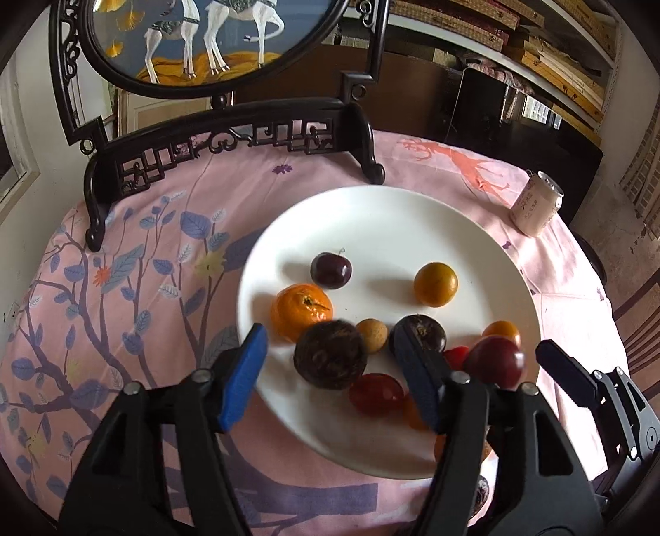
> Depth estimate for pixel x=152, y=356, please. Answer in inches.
about 5.9in
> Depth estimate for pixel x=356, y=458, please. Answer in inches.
about 4.1in
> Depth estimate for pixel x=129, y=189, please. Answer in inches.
about 9.9in
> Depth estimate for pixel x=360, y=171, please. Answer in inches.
about 13.0in
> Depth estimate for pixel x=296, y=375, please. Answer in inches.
about 5.9in
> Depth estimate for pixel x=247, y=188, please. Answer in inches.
about 11.2in
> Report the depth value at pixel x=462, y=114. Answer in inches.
about 30.7in
